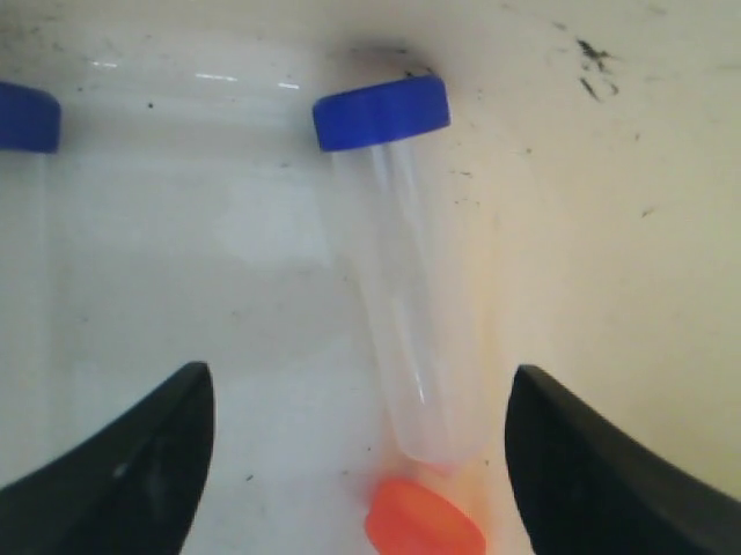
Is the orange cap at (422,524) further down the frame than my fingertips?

Yes.

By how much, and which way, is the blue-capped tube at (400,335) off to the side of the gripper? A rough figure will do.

Something like 0.01 m right.

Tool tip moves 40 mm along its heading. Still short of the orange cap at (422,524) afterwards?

No.

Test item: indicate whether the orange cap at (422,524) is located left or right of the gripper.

right

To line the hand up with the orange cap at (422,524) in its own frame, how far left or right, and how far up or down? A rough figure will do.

It's 0.02 m right and 0.05 m down in the gripper's frame.

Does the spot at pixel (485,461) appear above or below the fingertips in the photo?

In the photo, the spot at pixel (485,461) is below the fingertips.

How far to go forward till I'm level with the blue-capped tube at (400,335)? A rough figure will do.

Approx. 0.05 m.

